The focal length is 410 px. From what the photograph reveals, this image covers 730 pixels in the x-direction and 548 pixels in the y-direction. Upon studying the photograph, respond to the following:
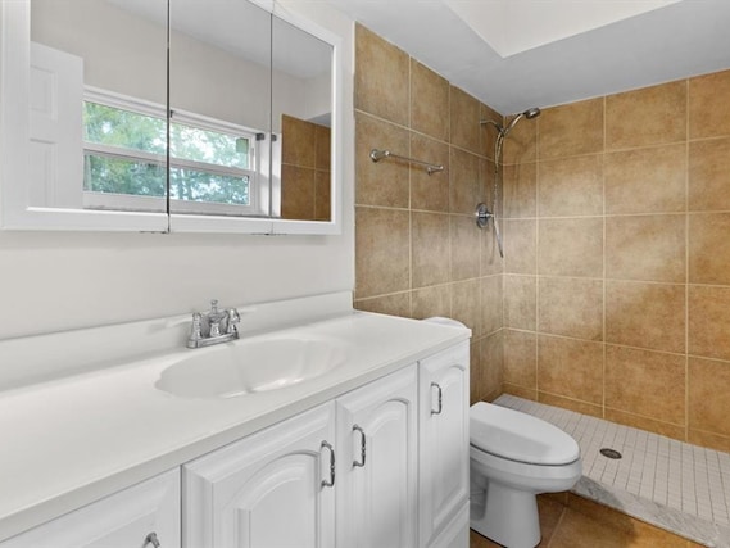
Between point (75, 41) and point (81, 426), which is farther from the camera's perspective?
point (75, 41)

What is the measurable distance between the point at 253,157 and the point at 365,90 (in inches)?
26.1

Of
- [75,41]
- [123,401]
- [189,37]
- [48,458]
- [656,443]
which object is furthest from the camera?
[656,443]

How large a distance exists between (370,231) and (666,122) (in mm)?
1816

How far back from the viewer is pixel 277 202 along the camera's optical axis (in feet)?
4.46

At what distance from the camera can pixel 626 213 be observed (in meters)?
2.34

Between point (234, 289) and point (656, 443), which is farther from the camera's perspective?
point (656, 443)

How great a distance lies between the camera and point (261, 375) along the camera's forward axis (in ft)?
3.84

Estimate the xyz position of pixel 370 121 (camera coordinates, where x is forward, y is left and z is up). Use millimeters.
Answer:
(1724, -22, 650)

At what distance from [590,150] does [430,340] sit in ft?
6.43

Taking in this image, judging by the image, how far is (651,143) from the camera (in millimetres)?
2252

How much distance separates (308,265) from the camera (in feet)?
4.89

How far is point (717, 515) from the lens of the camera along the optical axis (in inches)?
64.5

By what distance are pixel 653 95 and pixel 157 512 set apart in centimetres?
285

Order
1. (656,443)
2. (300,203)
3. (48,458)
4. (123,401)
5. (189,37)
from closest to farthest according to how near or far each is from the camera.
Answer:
(48,458) < (123,401) < (189,37) < (300,203) < (656,443)

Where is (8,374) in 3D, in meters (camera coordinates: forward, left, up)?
(0.84, 0.74, -0.21)

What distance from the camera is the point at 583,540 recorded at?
1.62 metres

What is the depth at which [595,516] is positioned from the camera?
175 centimetres

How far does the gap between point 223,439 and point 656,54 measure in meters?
2.40

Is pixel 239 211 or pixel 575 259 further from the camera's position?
pixel 575 259

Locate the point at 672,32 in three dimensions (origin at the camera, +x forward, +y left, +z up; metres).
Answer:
(1.71, -1.30, 1.02)

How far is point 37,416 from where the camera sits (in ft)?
2.27

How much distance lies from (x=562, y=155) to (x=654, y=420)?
5.39ft
